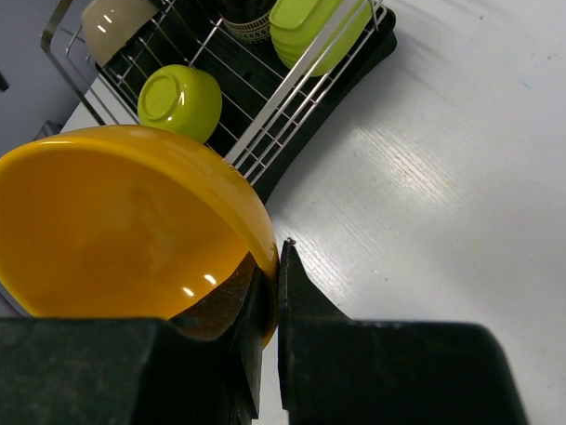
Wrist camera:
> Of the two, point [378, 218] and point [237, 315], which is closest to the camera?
Point [237, 315] is closer.
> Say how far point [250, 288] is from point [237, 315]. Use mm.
Around 18 mm, point to point.
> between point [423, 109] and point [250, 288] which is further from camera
Point [423, 109], it's more distant.
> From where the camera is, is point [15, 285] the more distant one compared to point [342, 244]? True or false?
False.
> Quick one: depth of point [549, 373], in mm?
I'd estimate 320 mm.
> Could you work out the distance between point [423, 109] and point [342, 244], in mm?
Roughly 175 mm in a straight line.
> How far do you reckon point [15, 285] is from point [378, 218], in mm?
roughly 338 mm
